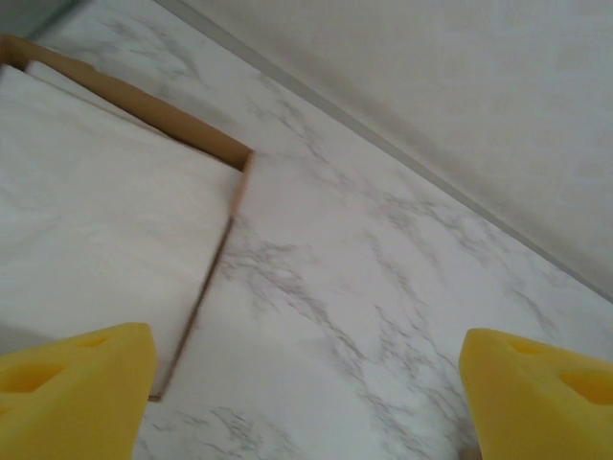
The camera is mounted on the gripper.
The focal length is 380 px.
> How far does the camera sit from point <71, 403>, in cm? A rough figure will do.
6
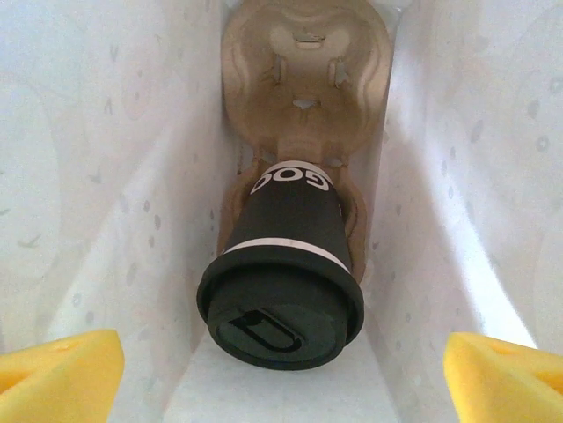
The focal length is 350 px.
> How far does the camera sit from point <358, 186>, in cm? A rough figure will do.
26
